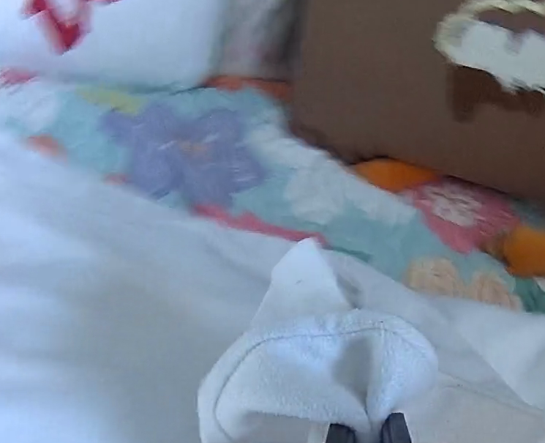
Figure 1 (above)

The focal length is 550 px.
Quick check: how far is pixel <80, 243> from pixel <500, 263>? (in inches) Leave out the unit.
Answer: 13.5
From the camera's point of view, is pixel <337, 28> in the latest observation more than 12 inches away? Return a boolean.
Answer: True
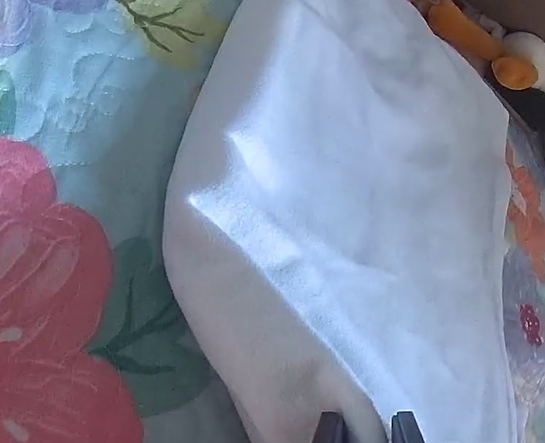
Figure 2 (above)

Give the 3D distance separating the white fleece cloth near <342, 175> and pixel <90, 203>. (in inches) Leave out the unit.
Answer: 6.0
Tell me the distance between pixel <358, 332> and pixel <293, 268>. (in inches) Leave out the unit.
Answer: 2.4
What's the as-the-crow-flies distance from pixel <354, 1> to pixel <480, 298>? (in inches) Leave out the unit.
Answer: 9.6
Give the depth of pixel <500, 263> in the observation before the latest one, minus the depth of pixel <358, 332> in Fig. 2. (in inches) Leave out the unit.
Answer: 7.6
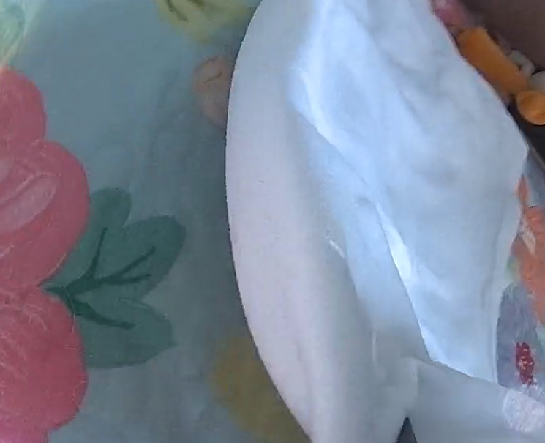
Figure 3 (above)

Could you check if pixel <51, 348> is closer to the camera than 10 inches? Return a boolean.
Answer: True
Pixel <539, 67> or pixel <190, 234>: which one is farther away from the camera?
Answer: pixel <539, 67>
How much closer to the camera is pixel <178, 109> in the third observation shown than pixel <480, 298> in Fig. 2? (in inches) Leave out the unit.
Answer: 5.8
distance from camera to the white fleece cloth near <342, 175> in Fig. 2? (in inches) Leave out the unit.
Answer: 12.3
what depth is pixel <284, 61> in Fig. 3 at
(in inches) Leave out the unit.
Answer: 8.9
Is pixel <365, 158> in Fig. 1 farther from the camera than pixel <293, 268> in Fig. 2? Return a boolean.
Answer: True
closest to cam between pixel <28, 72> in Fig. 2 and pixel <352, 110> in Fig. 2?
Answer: pixel <28, 72> in Fig. 2
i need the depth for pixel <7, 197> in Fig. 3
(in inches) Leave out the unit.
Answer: 6.9
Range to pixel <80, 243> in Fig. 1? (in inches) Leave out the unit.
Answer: 13.3
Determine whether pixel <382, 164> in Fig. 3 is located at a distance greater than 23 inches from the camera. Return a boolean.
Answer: False
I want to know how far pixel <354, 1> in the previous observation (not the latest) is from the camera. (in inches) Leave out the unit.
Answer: 14.6
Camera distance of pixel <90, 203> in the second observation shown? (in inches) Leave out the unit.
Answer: 8.2
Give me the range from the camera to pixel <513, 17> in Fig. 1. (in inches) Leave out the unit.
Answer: 16.5
